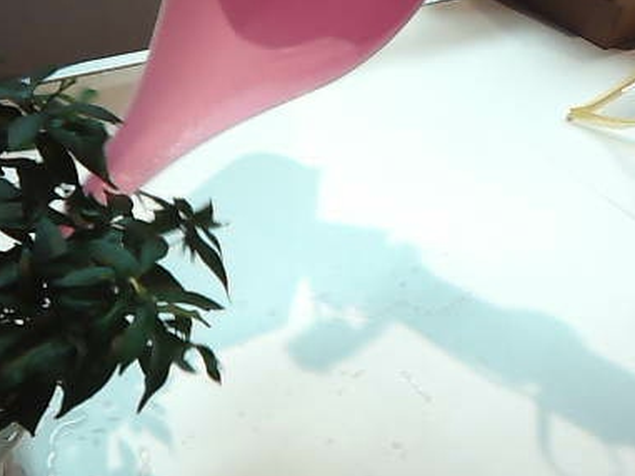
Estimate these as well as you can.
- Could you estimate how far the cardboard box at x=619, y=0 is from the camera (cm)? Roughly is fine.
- 102 centimetres
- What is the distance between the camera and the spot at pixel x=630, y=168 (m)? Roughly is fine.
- 0.85 metres
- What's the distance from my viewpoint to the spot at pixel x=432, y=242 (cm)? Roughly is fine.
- 70 centimetres
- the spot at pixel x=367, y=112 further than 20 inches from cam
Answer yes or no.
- yes
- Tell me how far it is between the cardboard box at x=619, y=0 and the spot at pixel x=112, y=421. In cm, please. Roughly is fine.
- 85 centimetres
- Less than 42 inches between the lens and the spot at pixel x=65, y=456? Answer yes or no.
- yes
